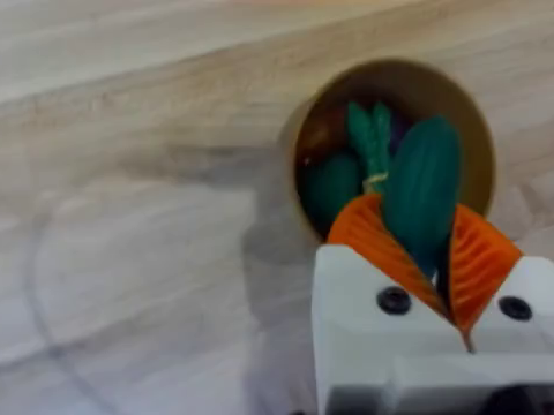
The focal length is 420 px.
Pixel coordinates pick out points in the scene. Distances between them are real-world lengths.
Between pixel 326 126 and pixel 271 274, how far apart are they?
0.415 feet

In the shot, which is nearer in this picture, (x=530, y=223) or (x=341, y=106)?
(x=341, y=106)

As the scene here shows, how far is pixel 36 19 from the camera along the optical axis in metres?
0.353

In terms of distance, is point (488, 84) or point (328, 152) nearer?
point (328, 152)

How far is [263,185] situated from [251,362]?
0.143m

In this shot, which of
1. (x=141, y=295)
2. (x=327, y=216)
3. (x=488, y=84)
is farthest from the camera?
(x=488, y=84)

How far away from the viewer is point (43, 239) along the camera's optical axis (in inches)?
12.94

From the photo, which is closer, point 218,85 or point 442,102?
point 442,102

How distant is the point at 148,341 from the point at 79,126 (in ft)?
0.582

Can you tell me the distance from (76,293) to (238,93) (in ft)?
0.666

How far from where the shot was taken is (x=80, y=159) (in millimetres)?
340

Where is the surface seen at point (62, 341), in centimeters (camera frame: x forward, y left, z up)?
(31.9, 15.7, -9.9)

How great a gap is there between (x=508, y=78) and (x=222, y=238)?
31.3 cm

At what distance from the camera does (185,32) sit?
0.365 m

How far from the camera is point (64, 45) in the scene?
35.2cm

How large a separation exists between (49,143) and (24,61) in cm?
6.9

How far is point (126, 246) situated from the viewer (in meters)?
0.335

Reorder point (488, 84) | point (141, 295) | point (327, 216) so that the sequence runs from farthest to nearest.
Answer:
point (488, 84) → point (141, 295) → point (327, 216)

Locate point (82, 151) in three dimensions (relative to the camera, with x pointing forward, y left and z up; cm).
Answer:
(34.2, 15.2, 4.4)

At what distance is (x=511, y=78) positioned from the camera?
39.8 centimetres

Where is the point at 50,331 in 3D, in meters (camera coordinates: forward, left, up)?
(0.319, 0.166, -0.091)

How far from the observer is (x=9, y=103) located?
0.340m

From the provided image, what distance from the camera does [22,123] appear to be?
0.339 m
